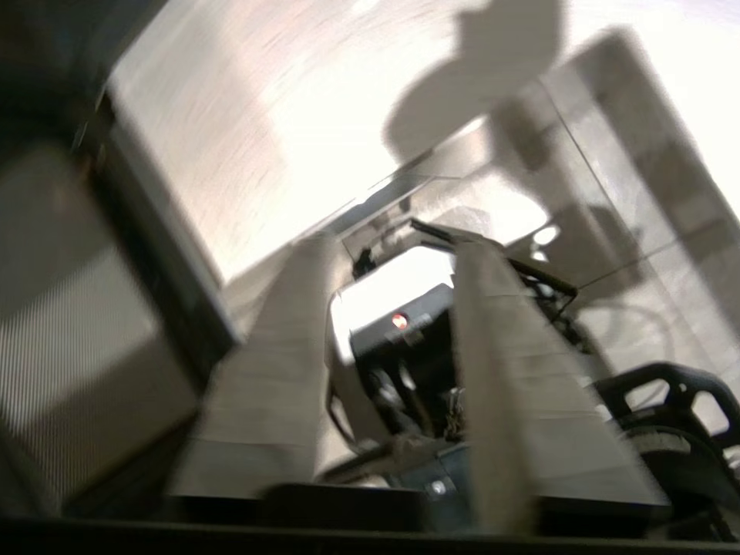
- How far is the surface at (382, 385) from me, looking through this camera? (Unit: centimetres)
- about 112.9 centimetres
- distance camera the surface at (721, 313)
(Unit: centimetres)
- about 108.4 centimetres
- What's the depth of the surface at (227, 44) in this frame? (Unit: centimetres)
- about 41.7 centimetres
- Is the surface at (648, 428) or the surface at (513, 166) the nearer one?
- the surface at (648, 428)
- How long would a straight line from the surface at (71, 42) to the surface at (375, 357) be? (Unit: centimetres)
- about 83.4 centimetres
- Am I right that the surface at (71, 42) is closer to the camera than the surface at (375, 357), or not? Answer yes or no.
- yes
